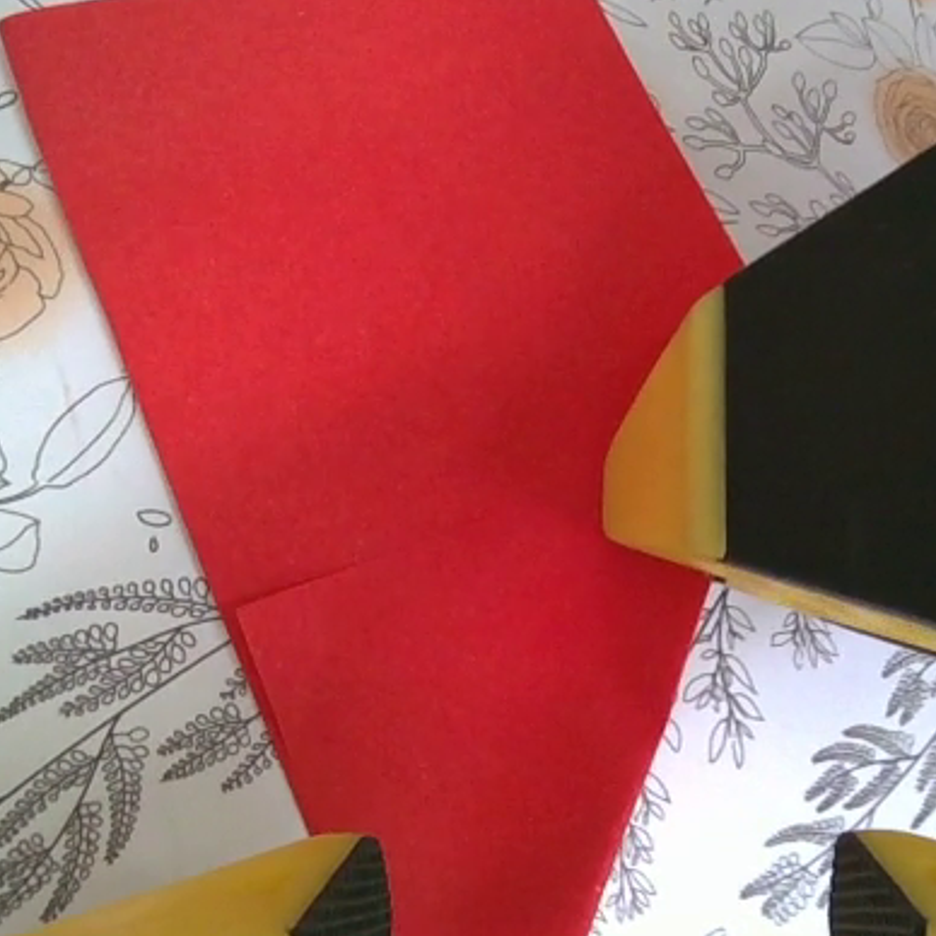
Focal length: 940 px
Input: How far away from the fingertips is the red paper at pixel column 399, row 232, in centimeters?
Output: 12 centimeters, roughly.
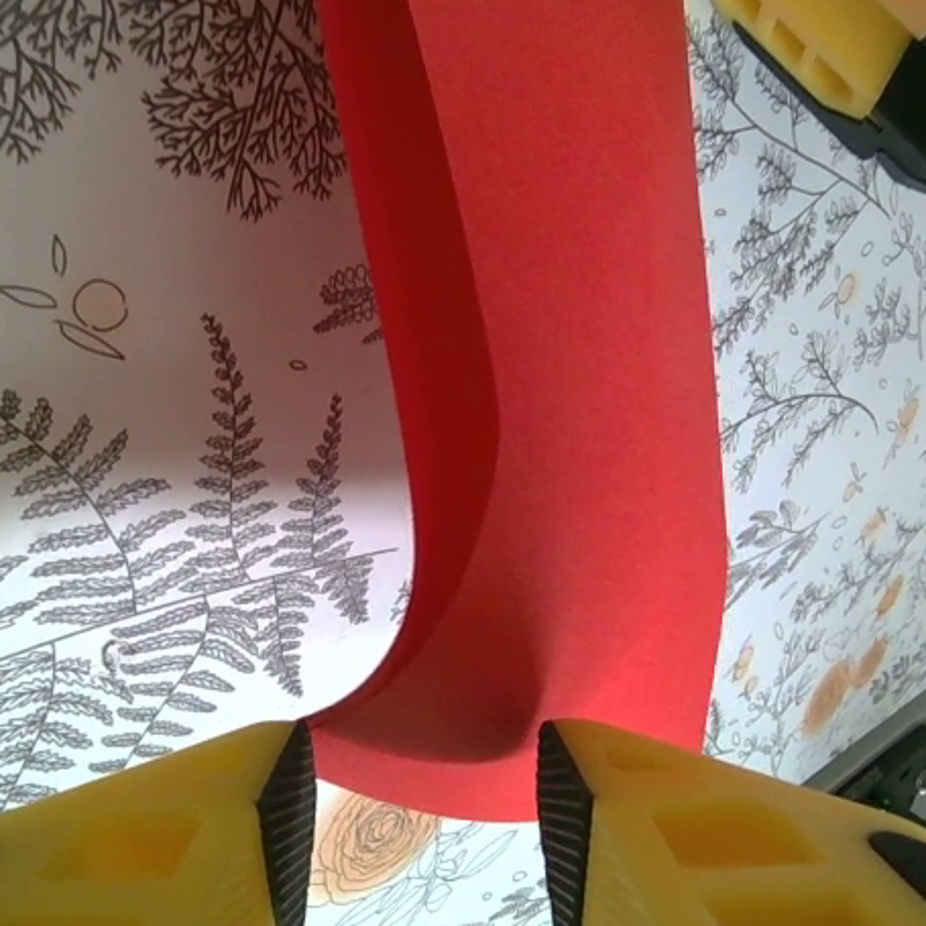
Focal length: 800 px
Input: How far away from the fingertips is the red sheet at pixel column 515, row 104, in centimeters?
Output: 8 centimeters, roughly.
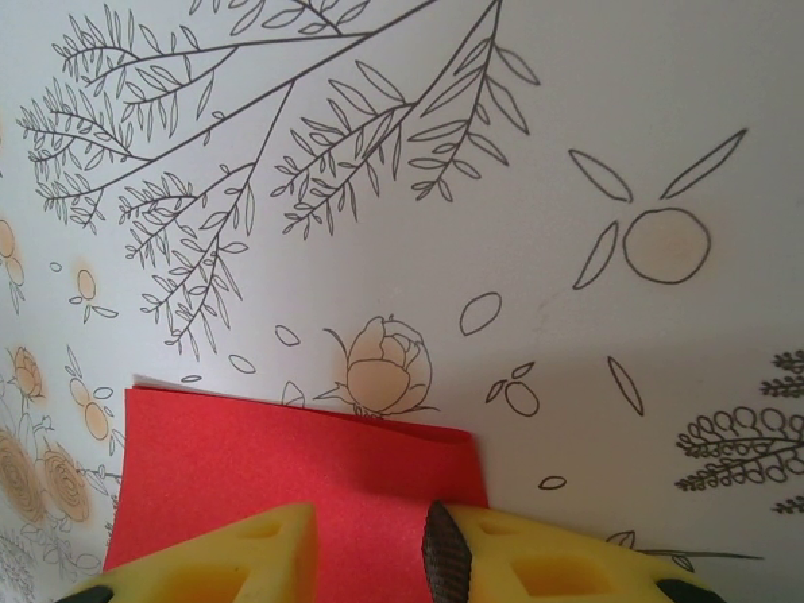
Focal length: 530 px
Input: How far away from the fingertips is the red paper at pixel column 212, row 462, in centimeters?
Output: 5 centimeters, roughly.
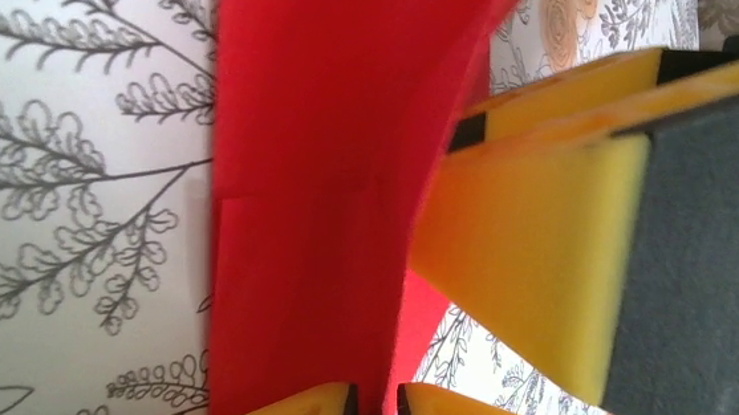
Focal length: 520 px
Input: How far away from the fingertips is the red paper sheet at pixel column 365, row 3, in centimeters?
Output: 7 centimeters, roughly.
